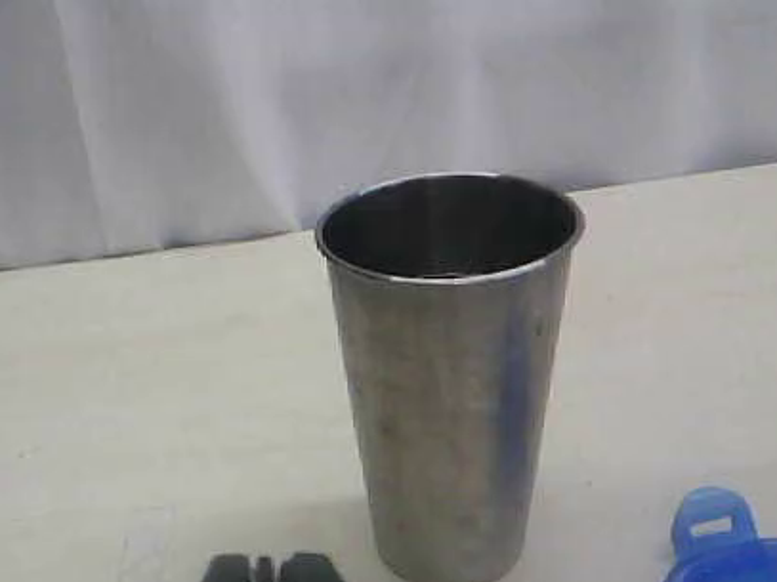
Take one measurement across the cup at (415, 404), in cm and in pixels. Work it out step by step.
Actual size ≈ 15.5 cm
Opposite edges: (385, 564), (460, 176)
Apparent size = √((460 - 385)² + (564 - 176)²) = 395 px
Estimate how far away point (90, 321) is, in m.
0.619
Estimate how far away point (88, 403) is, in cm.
53.2
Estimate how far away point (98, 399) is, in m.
0.534
